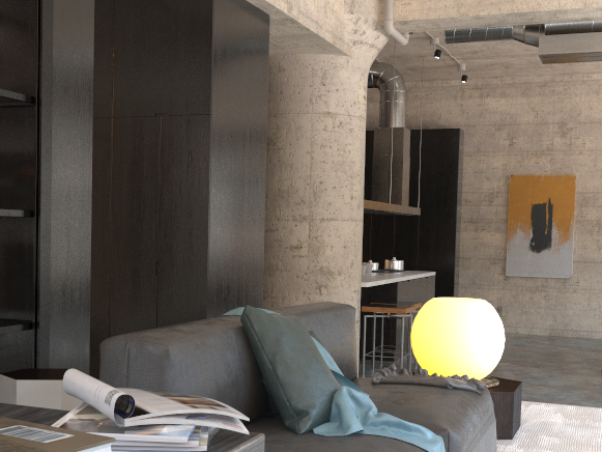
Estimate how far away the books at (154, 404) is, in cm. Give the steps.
Endpoints: (64, 390), (245, 430)
Physical size ≈ 37.1 cm
Size in the image = sqrt((245 - 64)^2 + (430 - 390)^2) = 185 px
Focal length ≈ 920 px
Depth = focal length * physical size / size in the image = 920 * 37.1 / 185 = 184.5 cm
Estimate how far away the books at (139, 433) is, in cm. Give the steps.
Endpoints: (68, 412), (197, 437)
Physical size ≈ 25.1 cm
Size in the image = sqrt((197 - 68)^2 + (437 - 412)^2) = 131 px
Depth = focal length * physical size / size in the image = 920 * 25.1 / 131 = 176.3 cm
